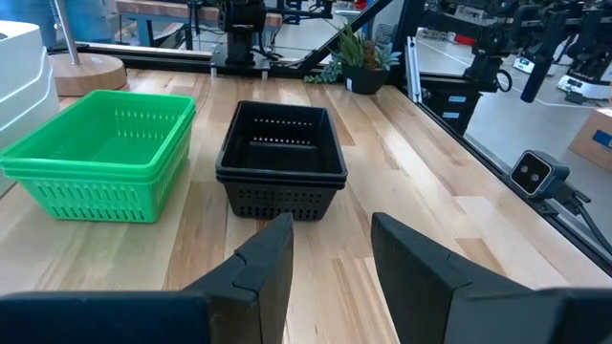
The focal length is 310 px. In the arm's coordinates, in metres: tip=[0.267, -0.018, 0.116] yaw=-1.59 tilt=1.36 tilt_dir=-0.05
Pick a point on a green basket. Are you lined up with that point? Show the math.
Green basket: at (97, 163)
Going straight down, the gripper lands: below the picture
Offset right in the picture ≈ -0.171 m
Offset up in the picture ≈ 0.128 m
Picture right, in the arm's axes = (cos(yaw), sin(yaw)) = (cos(-1.59), sin(-1.59)) = (-0.019, -1.000)
Picture up, in the arm's axes = (-sin(yaw), cos(yaw)) = (1.000, -0.019)
Move = offset right × picture right + offset up × picture up = -0.171 × (-0.019, -1.000) + 0.128 × (1.000, -0.019) = (0.131, 0.169) m
New position = tip + move = (0.267, -0.018) + (0.131, 0.169) = (0.398, 0.151) m
Distance to move = √(0.131² + 0.169²) = 0.214 m
Lined up (within 0.02 m)? 0.214 ≥ 0.02, so no
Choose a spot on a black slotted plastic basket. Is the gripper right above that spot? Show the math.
Black slotted plastic basket: at (281, 185)
Going straight down, the gripper lands: below the picture
Offset right in the picture ≈ -0.025 m
Offset up in the picture ≈ 0.151 m
Picture right, in the arm's axes = (cos(yaw), sin(yaw)) = (cos(-1.59), sin(-1.59)) = (-0.019, -1.000)
Picture up, in the arm's axes = (-sin(yaw), cos(yaw)) = (1.000, -0.019)
Move = offset right × picture right + offset up × picture up = -0.025 × (-0.019, -1.000) + 0.151 × (1.000, -0.019) = (0.151, 0.022) m
New position = tip + move = (0.267, -0.018) + (0.151, 0.022) = (0.418, 0.004) m
Distance to move = √(0.151² + 0.022²) = 0.153 m
Lined up (within 0.02 m)? 0.153 ≥ 0.02, so no
